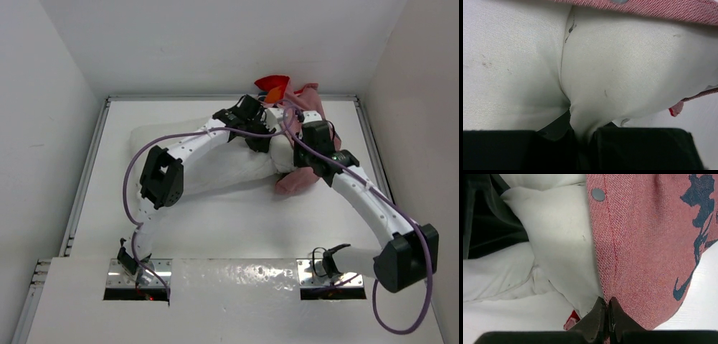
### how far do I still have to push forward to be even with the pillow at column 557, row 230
5.2cm

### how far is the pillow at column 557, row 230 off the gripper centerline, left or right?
left: 4.3cm

